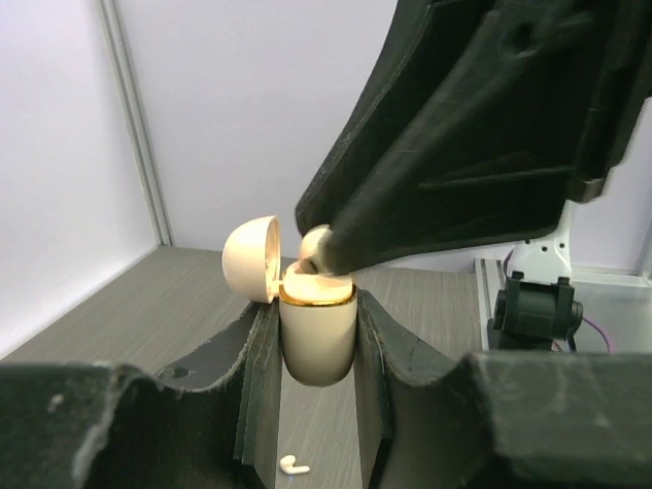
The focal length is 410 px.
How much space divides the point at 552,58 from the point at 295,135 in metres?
0.716

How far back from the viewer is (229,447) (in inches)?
2.35

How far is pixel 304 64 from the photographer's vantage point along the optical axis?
73.6cm

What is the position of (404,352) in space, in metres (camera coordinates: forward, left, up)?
(0.085, -0.017, -0.023)

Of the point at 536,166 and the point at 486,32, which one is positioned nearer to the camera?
the point at 486,32

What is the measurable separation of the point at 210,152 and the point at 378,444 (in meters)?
0.866

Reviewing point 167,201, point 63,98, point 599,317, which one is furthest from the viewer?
point 167,201

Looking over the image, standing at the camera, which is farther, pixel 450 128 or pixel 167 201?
pixel 167 201

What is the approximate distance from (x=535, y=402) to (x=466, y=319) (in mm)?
650

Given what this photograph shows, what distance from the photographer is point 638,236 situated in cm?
70.4

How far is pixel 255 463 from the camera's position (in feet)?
0.250

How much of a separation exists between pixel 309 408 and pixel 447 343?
0.746 ft

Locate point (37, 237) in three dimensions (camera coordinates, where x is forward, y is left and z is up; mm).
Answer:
(695, 500, 12)

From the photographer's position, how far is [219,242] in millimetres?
955

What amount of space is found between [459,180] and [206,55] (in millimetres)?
788

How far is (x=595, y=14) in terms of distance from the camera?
0.102 m

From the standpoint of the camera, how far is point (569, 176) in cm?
12.7

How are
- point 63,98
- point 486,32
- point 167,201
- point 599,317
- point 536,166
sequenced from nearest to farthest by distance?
point 486,32
point 536,166
point 599,317
point 63,98
point 167,201

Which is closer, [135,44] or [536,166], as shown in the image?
[536,166]

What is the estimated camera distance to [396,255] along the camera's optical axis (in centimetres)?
13.2

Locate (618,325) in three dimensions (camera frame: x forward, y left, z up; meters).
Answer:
(0.607, -0.446, -0.124)

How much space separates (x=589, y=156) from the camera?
0.133 metres

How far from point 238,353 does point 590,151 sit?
0.127 metres
